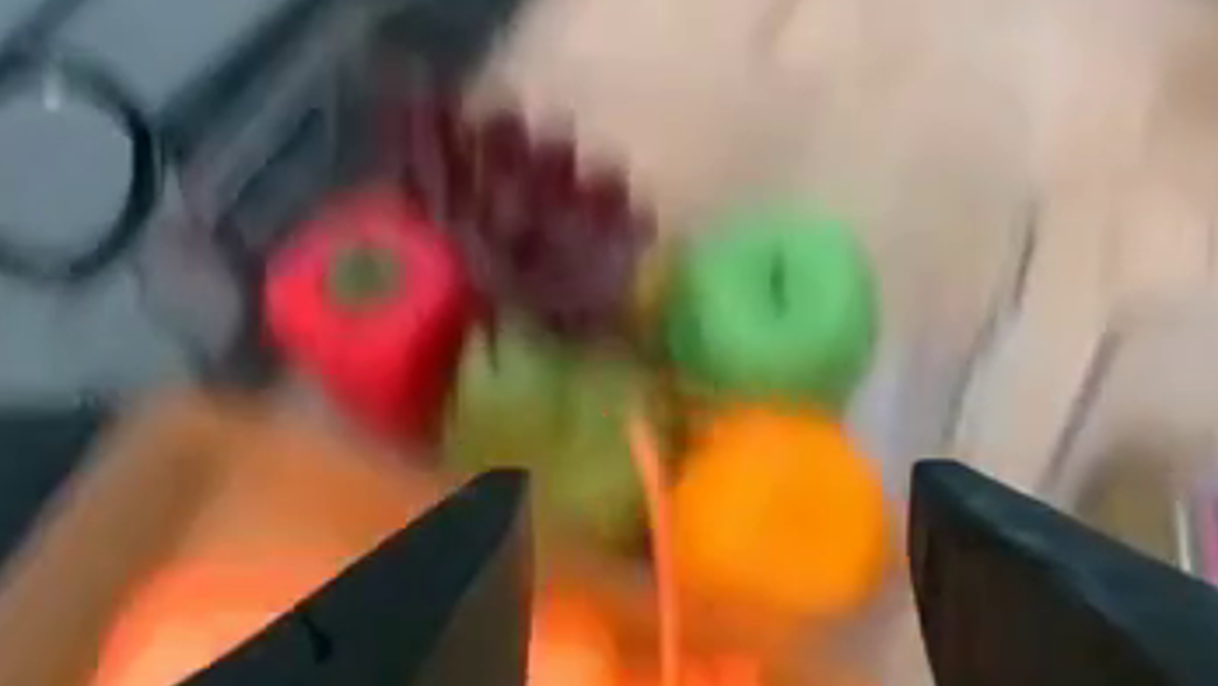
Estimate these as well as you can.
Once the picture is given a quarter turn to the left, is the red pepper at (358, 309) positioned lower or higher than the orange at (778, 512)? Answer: Lower.
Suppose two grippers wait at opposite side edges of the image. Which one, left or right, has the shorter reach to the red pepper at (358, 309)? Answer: Left.
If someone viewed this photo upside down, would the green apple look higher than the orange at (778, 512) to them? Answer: No.
